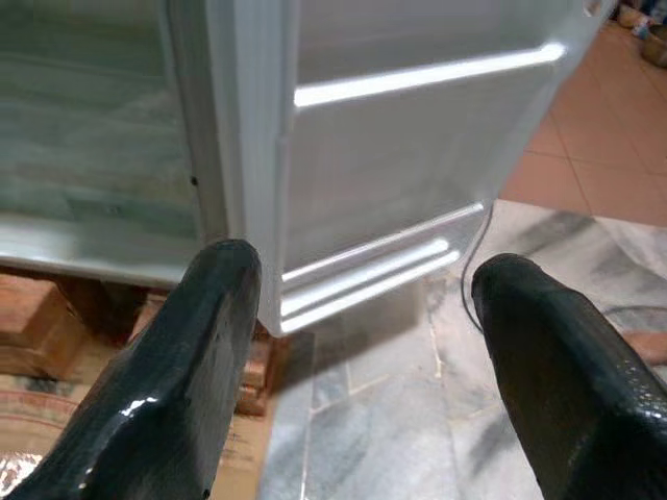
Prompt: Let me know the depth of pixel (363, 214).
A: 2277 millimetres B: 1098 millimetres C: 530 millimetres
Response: C

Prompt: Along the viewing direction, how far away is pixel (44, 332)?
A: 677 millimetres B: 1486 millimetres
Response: A

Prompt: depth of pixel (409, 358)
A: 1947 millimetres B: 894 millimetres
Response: B

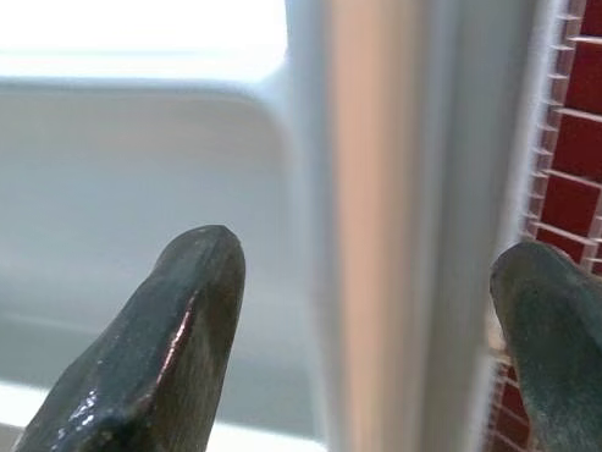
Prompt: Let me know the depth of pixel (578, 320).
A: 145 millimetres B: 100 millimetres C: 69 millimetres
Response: C

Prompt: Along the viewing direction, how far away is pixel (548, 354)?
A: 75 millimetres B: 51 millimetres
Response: A

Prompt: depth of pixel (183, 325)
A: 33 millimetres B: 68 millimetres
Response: B

